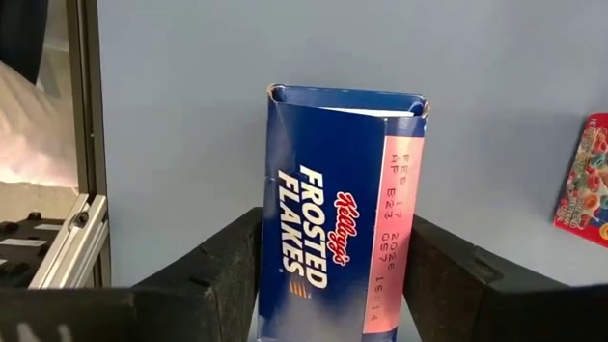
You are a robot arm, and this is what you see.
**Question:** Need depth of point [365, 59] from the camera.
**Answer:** 194 mm

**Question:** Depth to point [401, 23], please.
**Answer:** 189 mm

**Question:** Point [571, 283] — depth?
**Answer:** 206 mm

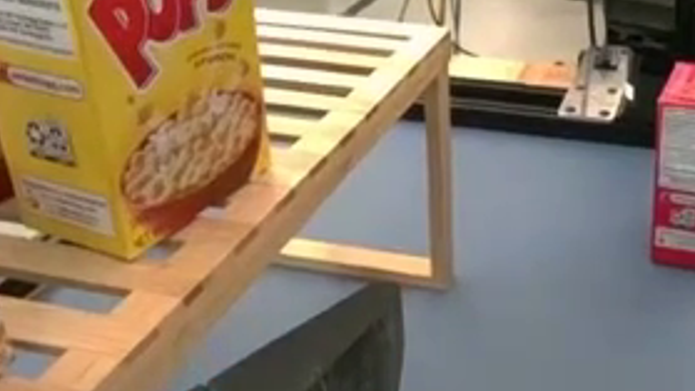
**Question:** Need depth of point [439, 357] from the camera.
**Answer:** 462 mm

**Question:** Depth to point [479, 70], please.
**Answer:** 803 mm

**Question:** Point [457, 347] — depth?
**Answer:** 468 mm

